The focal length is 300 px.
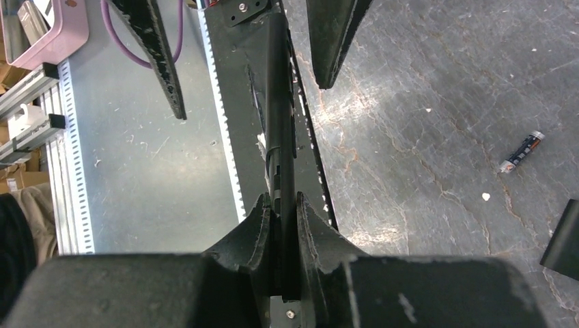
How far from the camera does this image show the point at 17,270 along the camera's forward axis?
0.70m

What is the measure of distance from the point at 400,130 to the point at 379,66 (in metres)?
0.07

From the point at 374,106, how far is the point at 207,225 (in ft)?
0.92

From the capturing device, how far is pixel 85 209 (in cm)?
55.8

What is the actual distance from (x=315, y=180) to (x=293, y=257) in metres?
0.25

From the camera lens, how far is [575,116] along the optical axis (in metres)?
0.25

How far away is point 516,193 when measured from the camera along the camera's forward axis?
265 millimetres

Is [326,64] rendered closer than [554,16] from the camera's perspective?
Yes

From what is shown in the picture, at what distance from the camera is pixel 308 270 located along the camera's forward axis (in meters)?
0.07

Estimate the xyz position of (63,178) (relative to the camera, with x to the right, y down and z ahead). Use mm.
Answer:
(-455, 29, 593)

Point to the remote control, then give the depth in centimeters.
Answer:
(278,130), 13.4 centimeters

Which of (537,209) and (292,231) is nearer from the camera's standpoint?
(292,231)

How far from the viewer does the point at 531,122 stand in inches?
10.24

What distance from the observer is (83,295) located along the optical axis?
3.1 centimetres

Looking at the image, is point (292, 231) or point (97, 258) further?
point (292, 231)

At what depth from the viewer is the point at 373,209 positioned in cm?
32.2

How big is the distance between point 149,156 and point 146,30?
16.49 inches

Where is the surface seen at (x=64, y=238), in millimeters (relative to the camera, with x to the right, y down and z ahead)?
(-451, 149, 590)
